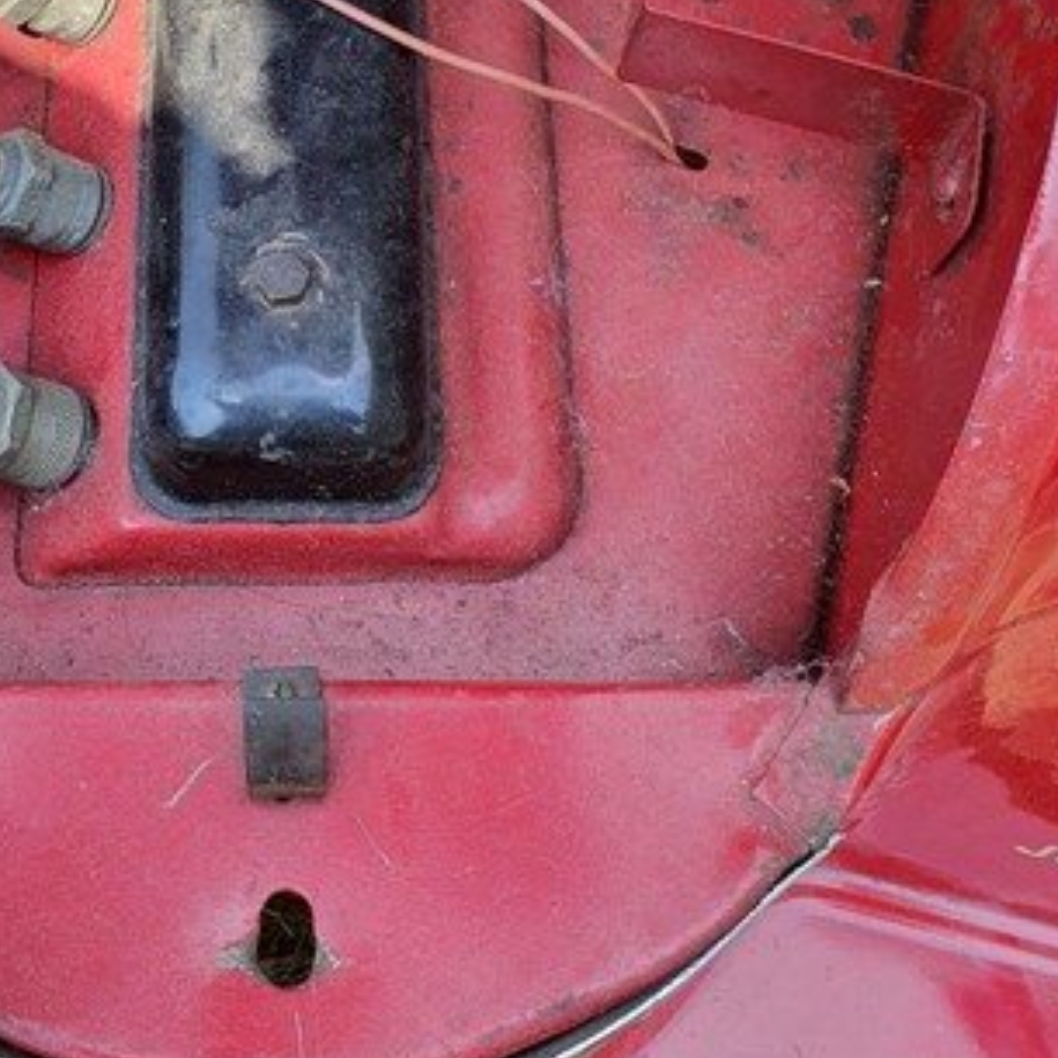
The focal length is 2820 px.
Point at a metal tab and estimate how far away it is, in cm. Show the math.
Location: (286, 733)
Edge pixels: (282, 671), (286, 799)
Size in the image = sqrt((286 - 282)^2 + (799 - 671)^2) = 128 px
Real size: about 2.5 cm
Distance = focal length * real size / size in the image = 2820 * 2.5 / 128 = 55.1 cm
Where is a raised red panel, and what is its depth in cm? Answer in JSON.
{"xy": [195, 862], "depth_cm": 55.5}
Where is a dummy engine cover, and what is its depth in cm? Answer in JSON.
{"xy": [282, 123], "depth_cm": 60.6}
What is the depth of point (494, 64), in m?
0.66
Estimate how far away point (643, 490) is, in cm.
62.5
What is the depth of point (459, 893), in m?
0.55
